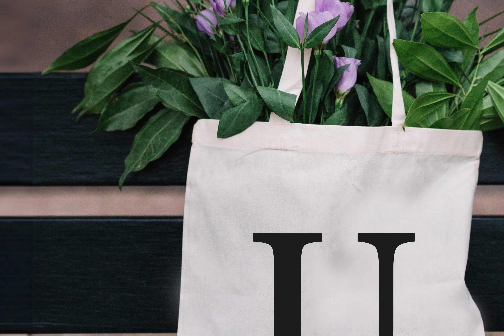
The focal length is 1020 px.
- the dark green narrow leaf at [87, 50] estimated length: 13.1 cm
- depth to the bouquet of flowers at [341, 24]: 107.3 cm
- the dark green narrow leaf at [87, 50] depth value: 119.1 cm
